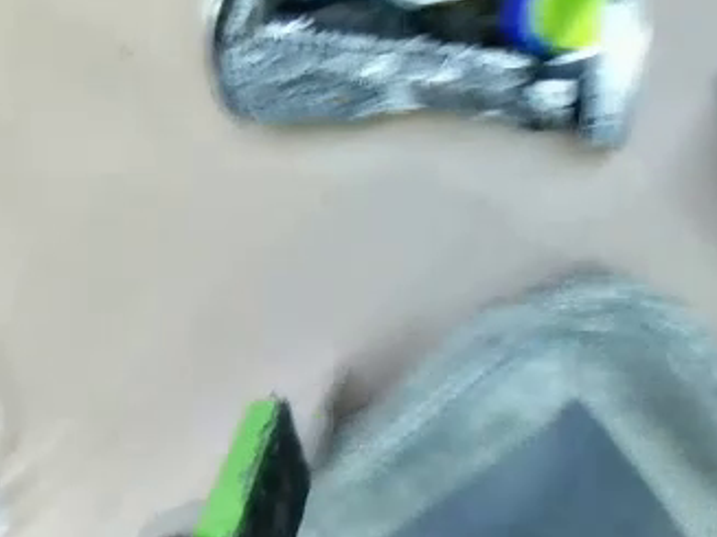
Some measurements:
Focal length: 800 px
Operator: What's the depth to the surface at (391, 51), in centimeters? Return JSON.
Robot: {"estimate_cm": 22.3}
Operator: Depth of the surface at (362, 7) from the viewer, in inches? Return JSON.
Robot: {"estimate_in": 8.9}
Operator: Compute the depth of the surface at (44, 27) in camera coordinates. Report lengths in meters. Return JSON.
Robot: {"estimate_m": 0.314}
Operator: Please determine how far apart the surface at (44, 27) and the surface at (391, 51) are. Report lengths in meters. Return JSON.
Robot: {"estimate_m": 0.177}
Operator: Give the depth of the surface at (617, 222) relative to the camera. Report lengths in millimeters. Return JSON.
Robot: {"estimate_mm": 256}
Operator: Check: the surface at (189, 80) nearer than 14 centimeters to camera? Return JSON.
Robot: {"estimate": false}
